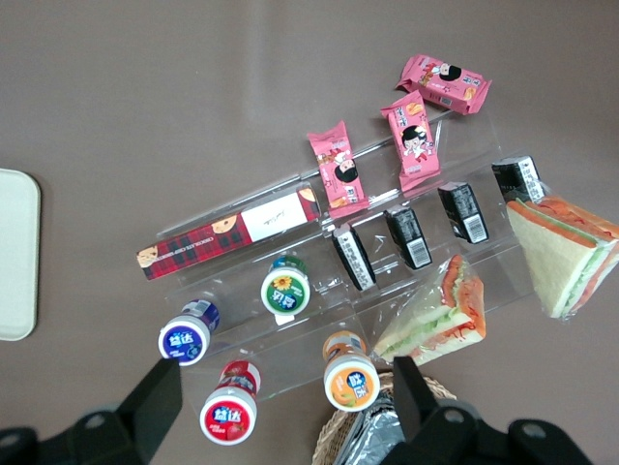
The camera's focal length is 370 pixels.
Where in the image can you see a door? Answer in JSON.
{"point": null}

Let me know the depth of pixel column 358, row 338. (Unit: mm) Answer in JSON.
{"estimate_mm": 438}

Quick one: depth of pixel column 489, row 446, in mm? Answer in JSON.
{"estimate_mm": 92}

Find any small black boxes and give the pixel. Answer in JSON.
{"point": [407, 236]}

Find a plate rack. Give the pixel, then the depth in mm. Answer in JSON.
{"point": null, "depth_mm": null}

